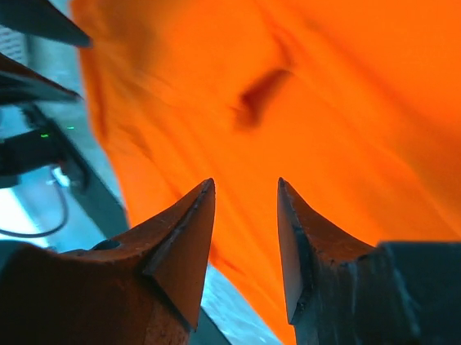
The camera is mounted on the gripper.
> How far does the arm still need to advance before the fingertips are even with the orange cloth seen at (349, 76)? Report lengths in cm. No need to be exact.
Roughly 6 centimeters.
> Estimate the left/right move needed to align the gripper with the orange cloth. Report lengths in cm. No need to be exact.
Right by 6 centimeters.
